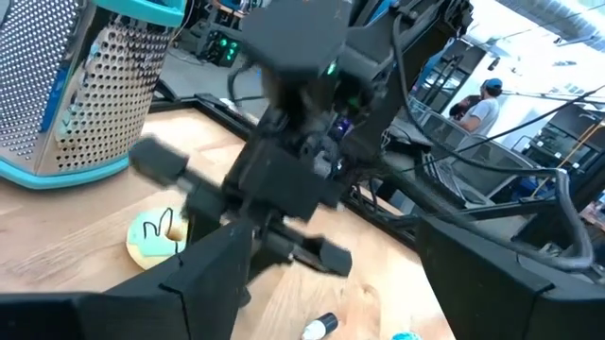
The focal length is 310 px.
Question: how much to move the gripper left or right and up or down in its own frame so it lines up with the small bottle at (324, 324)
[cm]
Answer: Right 1.0 centimeters, then down 20.7 centimeters

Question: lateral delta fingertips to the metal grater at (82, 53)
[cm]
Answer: Left 19.0 centimeters

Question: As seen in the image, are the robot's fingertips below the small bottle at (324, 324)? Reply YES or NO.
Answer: NO

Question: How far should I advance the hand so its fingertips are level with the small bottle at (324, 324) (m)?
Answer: Roughly 0.154 meters

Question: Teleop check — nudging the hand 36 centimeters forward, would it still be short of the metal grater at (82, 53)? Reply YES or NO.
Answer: NO

